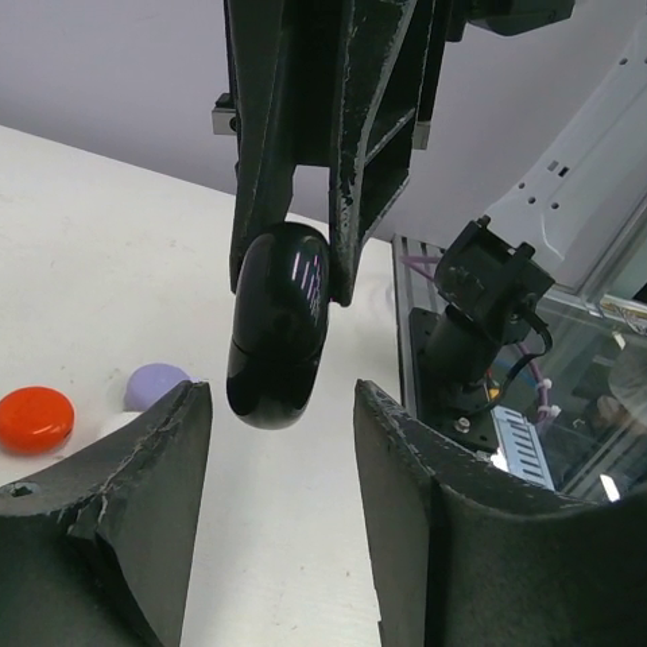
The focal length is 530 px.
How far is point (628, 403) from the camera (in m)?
0.579
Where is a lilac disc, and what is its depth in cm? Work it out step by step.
Location: (151, 380)
Opposite edges: (125, 401), (173, 367)
Apparent size = √((173 − 125)² + (401 − 367)²) = 59 px
Physical size ≈ 4.3 cm
Distance = focal length × physical size ÷ apparent size = 530 × 4.3 ÷ 59 = 38.6 cm
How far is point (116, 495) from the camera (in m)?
0.072
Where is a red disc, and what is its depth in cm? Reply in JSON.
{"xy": [34, 418], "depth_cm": 33.4}
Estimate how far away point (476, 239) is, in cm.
44.1
